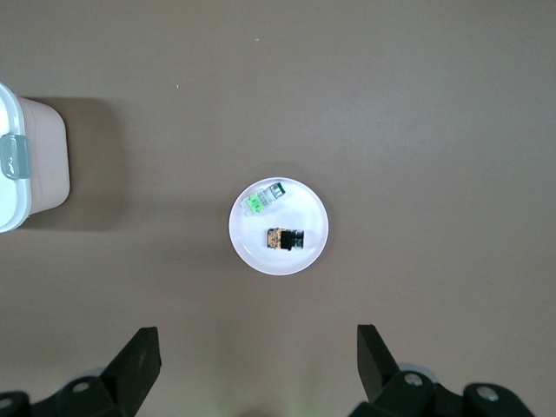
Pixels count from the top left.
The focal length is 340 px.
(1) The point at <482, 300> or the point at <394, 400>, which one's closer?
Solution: The point at <394, 400>
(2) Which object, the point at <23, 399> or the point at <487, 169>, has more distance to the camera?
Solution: The point at <487, 169>
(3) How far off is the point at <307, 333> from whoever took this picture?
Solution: 67.0 centimeters
